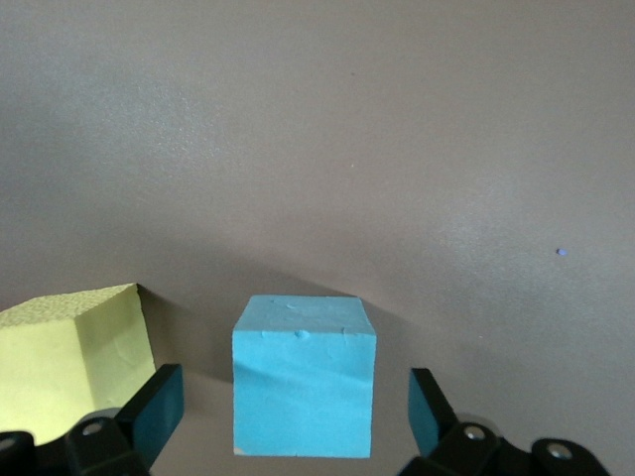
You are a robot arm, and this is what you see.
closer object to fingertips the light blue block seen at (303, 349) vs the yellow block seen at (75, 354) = The light blue block.
